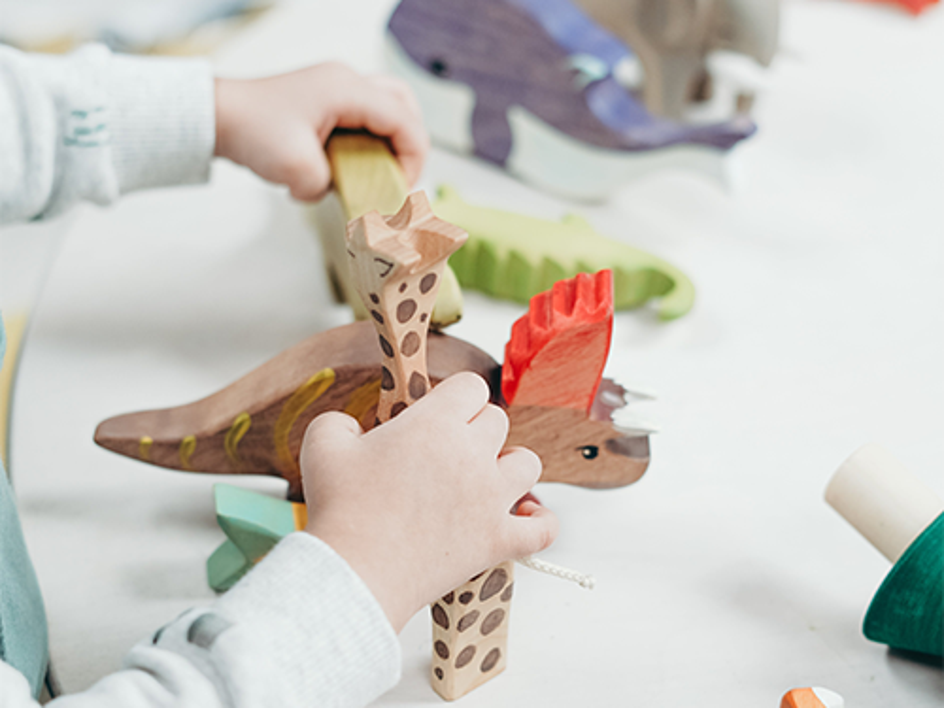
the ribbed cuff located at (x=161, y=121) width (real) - 5.7 centimetres
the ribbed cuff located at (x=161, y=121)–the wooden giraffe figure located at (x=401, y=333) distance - 22.3 centimetres
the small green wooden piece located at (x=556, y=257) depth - 67.4 centimetres
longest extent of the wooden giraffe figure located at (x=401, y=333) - 15.9 centimetres
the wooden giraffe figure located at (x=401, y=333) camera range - 47.8 centimetres
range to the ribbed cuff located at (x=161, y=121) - 64.1 centimetres
